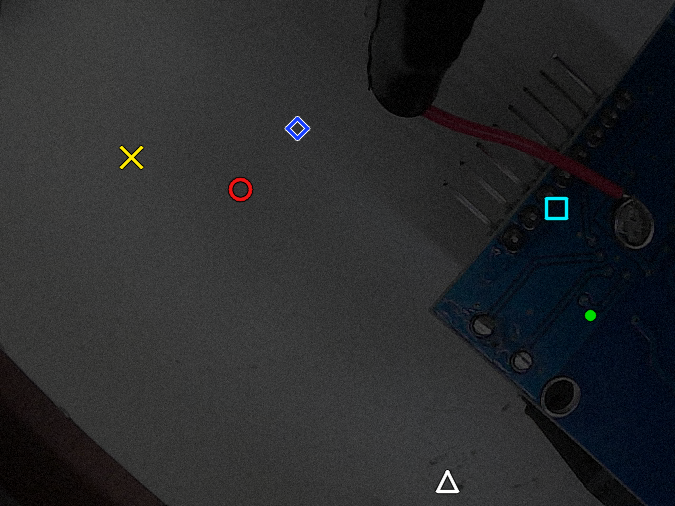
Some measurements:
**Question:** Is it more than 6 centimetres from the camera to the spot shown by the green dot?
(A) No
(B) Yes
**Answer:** (B)

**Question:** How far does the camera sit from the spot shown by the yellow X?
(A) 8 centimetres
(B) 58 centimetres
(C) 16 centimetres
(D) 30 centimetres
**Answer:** (C)

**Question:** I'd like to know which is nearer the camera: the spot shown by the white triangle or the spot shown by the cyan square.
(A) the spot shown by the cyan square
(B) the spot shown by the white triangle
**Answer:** (A)

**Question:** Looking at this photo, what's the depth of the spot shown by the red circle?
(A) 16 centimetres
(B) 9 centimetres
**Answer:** (A)

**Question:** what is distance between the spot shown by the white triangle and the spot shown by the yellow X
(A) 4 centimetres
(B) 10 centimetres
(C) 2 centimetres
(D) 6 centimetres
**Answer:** (B)

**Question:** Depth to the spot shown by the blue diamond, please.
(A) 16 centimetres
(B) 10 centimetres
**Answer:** (A)

